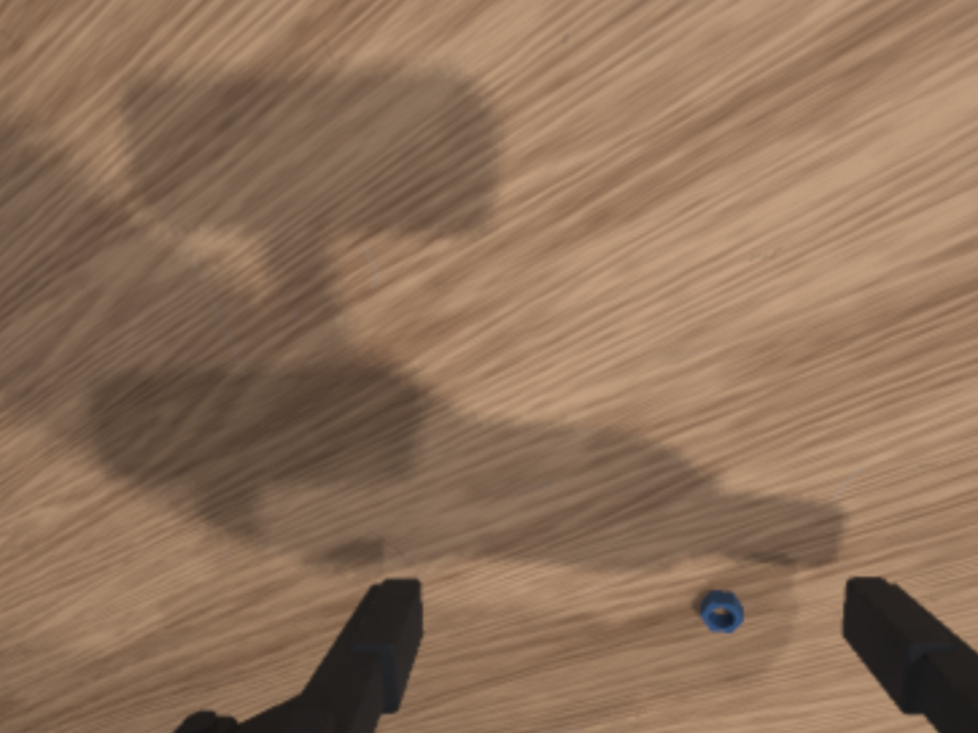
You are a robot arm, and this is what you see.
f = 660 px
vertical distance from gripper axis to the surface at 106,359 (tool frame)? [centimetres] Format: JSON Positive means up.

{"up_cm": 4.3}

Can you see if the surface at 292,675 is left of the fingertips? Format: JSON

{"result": true}

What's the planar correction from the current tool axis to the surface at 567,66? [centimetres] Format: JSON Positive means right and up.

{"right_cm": -1.4, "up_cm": 10.9}

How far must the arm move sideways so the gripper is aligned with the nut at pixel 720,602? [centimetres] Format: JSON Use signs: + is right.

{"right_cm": 2.7}

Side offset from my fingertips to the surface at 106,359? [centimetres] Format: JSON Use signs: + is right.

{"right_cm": -14.3}

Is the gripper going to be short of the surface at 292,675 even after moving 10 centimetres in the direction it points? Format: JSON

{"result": false}

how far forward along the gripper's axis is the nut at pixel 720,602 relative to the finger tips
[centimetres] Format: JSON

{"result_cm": 3.1}

